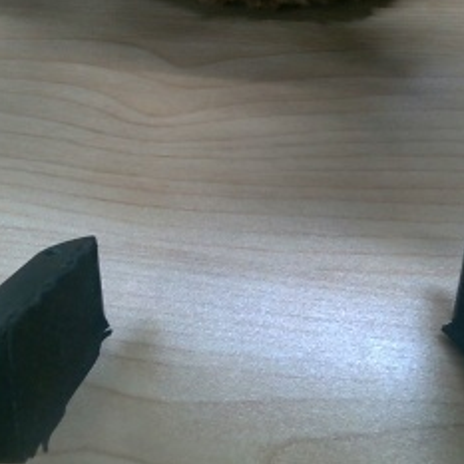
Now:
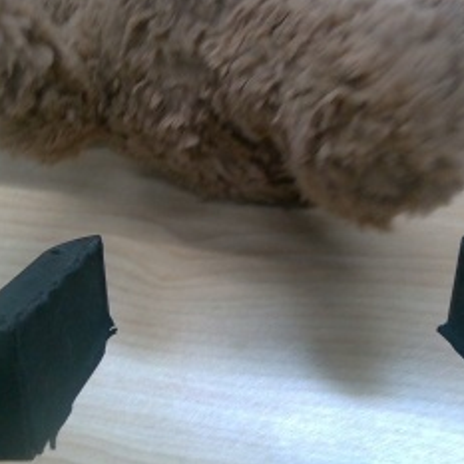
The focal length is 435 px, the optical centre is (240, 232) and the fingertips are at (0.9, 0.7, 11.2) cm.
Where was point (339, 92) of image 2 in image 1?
out of view
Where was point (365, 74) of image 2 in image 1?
out of view
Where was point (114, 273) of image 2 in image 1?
[80, 112]
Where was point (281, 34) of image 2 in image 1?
out of view
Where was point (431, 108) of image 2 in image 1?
out of view
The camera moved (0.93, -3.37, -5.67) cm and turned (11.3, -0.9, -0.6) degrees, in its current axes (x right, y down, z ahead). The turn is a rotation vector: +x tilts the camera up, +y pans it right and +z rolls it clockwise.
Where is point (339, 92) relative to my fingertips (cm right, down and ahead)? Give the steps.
Same point in image 1: out of view, so can't triangulate
Estimated depth ≈ 14.4 cm
Right of the camera = (x − centre x) × depth / focal length = (339 − 240) × 14.4 / 435 = 3.3 cm
Down from the camera = (y − centre y) × depth / focal length = (92 − 232) × 14.4 / 435 = -4.6 cm
From the fingertips = (right, down, depth) − fingertips = (3.3, -4.6, 14.4) − (0.9, 0.7, 11.2) = (2.4, -5.3, 3.2) cm
Would closing now pinch that exact spot? no
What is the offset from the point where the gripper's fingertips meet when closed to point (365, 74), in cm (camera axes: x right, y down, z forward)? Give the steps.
Same point in image 1: out of view, so can't triangulate
Estimated depth ≈ 14.1 cm
Right of the camera = (x − centre x) × depth / focal length = (365 − 240) × 14.1 / 435 = 4.1 cm
Down from the camera = (y − centre y) × depth / focal length = (74 − 232) × 14.1 / 435 = -5.1 cm
From the fingertips = (right, down, depth) − fingertips = (4.1, -5.1, 14.1) − (0.9, 0.7, 11.2) = (3.2, -5.8, 2.9) cm
Would closing now pinch that exact spot? no
